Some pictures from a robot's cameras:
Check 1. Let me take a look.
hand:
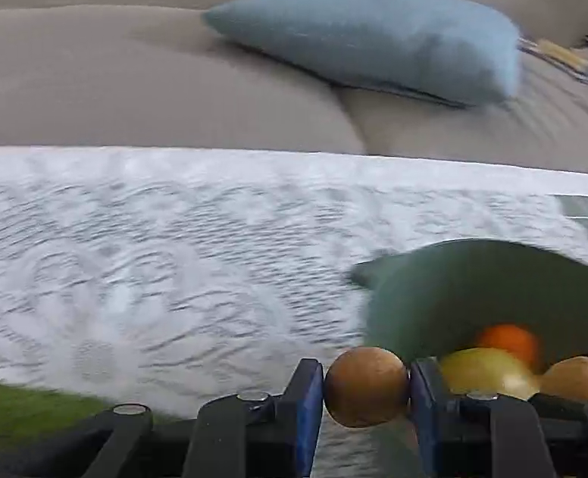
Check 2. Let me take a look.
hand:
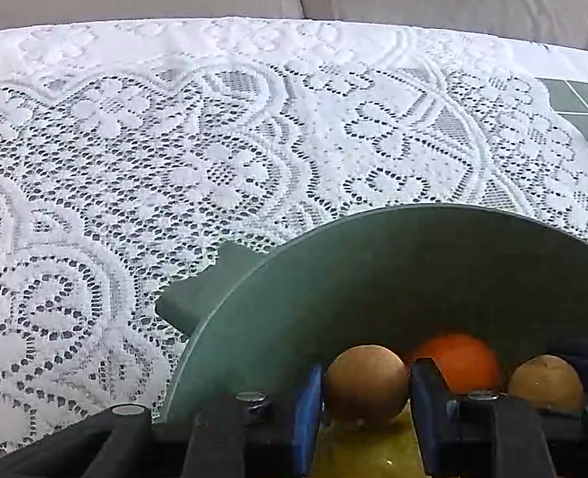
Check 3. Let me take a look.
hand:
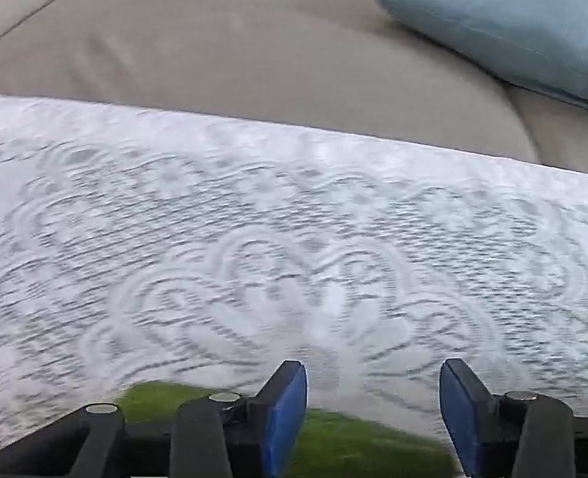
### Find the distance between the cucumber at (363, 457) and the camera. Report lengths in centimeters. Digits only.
23.6

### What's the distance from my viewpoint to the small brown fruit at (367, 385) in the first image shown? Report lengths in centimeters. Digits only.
14.2

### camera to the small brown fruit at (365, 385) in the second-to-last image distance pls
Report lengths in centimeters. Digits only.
14.3

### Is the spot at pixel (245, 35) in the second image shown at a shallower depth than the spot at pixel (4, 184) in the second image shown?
no

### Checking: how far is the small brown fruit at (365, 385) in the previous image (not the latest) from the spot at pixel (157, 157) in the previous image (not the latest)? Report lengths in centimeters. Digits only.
20.3

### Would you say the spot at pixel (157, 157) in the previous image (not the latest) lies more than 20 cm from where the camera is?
yes

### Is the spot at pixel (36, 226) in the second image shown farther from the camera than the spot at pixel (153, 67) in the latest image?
no

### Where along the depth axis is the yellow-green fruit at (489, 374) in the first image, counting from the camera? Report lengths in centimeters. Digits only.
25.2

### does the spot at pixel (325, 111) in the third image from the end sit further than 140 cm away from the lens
no

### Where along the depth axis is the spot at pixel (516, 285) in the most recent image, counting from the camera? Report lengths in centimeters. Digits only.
39.3

